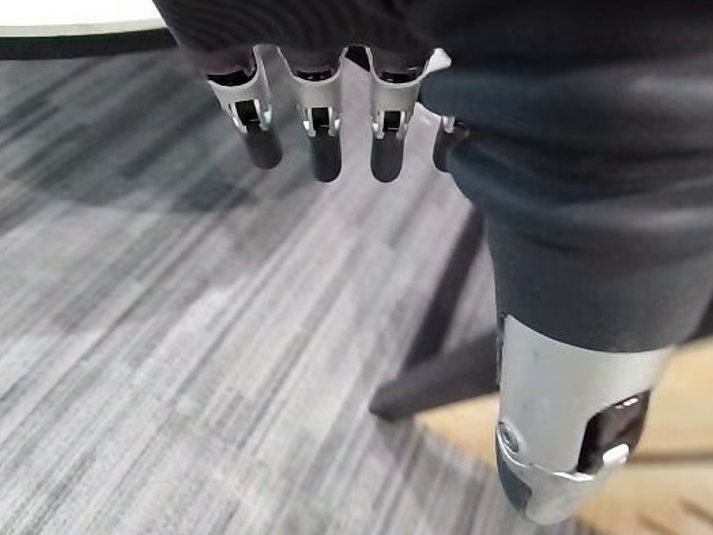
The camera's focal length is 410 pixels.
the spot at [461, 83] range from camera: 6.2 centimeters.
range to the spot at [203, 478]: 51.9 centimeters.
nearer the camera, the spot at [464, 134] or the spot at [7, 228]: The spot at [464, 134].
